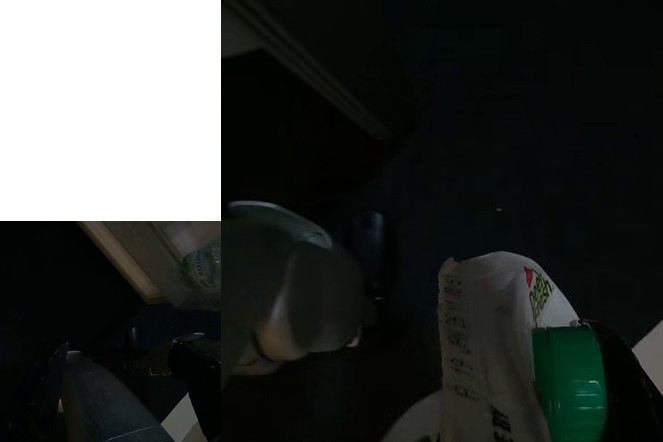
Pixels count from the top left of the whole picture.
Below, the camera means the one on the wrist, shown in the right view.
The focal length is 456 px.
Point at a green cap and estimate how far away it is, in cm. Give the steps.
Pixel: (569, 394)
Opposite edges: (540, 403), (606, 397)
Size in pixels = sqrt((606 - 540)^2 + (403 - 397)^2) = 66 px
Physical size: about 1.1 cm
Depth = focal length * physical size / size in pixels = 456 * 1.1 / 66 = 7.6 cm
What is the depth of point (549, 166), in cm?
66.7
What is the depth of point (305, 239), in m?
0.305
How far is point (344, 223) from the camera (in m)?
0.640
